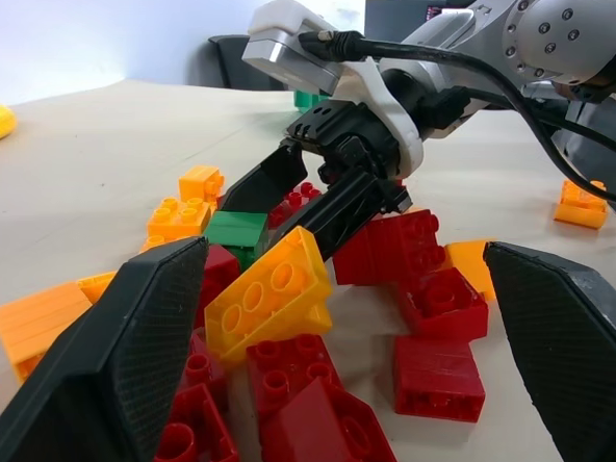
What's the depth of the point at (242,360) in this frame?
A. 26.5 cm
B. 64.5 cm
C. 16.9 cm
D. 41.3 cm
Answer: C. 16.9 cm
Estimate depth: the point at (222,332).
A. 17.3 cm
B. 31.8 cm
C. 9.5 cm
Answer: A. 17.3 cm
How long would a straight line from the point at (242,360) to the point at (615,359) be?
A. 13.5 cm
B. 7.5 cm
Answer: A. 13.5 cm
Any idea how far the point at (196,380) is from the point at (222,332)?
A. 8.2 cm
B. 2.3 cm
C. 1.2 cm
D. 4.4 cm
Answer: B. 2.3 cm
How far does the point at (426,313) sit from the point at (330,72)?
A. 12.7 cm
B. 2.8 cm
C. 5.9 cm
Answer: A. 12.7 cm
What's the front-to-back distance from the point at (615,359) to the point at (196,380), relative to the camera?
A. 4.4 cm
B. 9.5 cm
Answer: B. 9.5 cm
